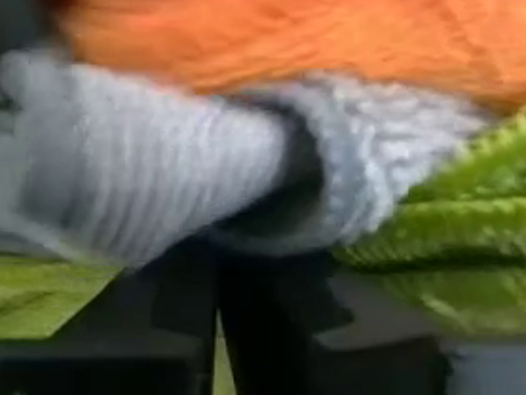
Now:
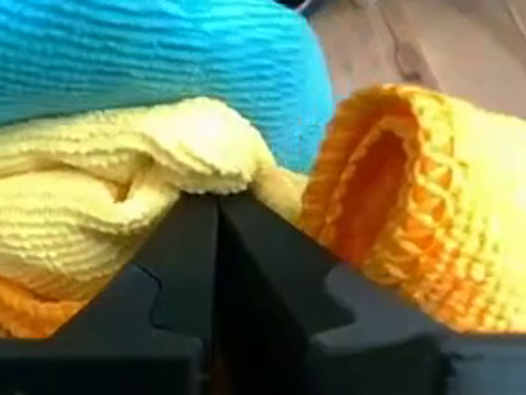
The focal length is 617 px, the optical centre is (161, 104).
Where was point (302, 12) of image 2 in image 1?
out of view
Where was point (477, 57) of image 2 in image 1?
out of view
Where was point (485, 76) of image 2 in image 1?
out of view
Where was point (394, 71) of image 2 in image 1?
out of view
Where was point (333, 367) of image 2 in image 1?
on the gripper
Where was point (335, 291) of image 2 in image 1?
on the gripper
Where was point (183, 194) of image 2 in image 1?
moved
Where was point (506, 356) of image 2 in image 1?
on the gripper
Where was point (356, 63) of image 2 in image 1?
out of view
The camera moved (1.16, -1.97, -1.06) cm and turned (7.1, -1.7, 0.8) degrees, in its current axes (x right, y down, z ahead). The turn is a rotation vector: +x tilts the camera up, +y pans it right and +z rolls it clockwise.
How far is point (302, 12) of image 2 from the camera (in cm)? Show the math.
Match in image 1: out of view, so can't triangulate
Depth ~ 30.7 cm
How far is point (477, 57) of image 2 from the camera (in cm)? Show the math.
Match in image 1: out of view, so can't triangulate
Depth ~ 24.2 cm
